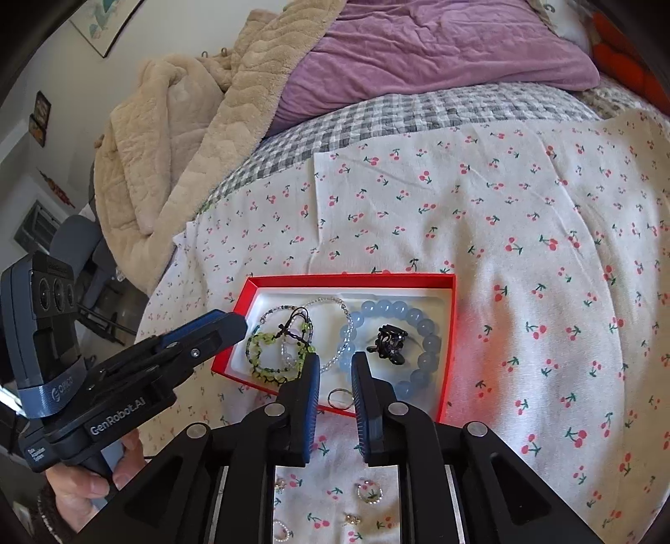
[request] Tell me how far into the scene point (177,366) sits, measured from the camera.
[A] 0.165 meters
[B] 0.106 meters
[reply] [B]
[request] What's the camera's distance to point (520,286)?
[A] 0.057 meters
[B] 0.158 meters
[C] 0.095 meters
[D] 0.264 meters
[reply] [B]
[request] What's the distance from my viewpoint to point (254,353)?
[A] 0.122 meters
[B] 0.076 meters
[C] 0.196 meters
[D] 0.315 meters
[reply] [C]
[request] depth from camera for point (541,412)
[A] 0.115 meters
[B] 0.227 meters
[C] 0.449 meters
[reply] [A]
